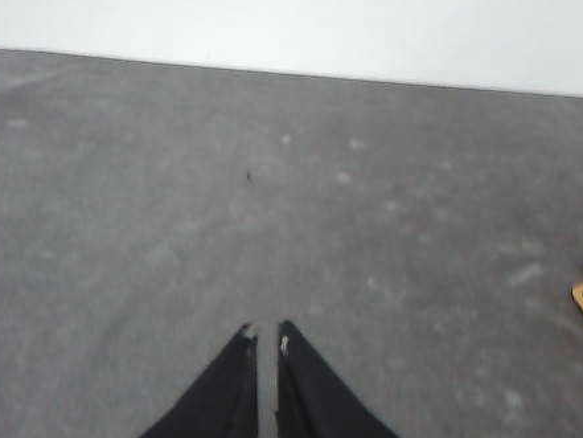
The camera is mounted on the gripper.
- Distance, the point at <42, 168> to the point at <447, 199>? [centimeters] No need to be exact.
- The distance is about 32 centimeters.
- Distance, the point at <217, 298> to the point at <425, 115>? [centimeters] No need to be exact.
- The distance is about 38 centimeters.
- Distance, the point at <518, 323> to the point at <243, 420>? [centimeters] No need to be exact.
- The distance is about 29 centimeters.
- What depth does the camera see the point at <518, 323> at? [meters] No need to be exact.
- Close to 0.36 meters.
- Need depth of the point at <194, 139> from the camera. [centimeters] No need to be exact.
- About 53 centimeters.
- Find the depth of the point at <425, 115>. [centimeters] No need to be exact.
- About 64 centimeters from the camera.
